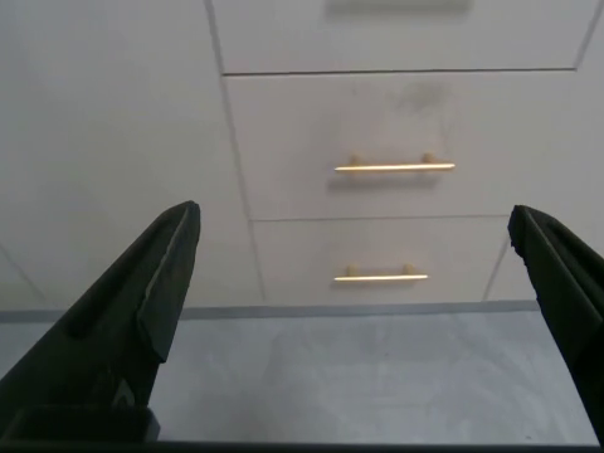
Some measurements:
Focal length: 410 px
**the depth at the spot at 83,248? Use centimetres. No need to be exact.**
70 cm

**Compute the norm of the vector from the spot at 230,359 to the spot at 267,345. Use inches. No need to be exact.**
3 in

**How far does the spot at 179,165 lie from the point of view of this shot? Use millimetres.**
580 mm

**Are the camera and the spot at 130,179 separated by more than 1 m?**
no

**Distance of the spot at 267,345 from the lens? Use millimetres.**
790 mm

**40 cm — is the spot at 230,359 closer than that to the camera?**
no

